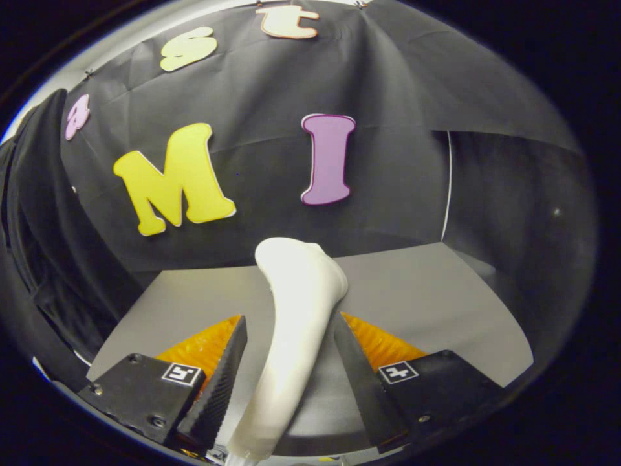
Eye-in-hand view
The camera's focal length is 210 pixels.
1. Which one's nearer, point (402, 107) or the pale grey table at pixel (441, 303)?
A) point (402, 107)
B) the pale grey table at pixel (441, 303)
B)
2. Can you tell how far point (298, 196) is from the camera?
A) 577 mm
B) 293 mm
A)
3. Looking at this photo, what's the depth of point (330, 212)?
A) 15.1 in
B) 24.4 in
B)
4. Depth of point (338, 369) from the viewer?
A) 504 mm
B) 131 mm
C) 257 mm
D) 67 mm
B)
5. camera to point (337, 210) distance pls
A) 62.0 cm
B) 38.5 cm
A)
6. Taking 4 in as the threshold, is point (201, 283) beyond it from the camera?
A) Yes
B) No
A)
